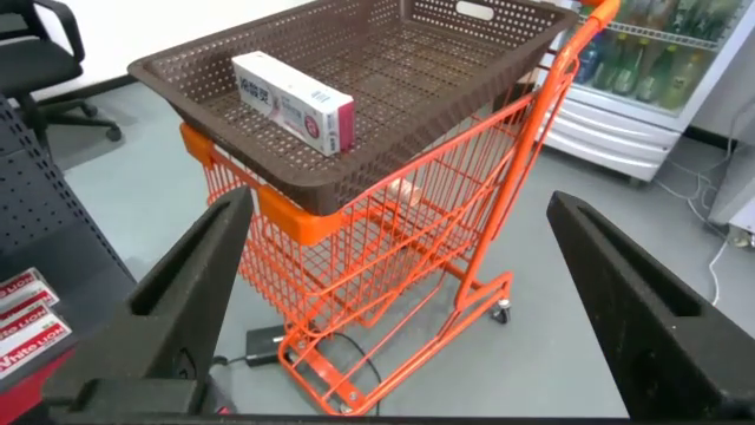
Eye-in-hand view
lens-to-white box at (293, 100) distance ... 40.9 cm
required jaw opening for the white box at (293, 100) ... 6.6 cm
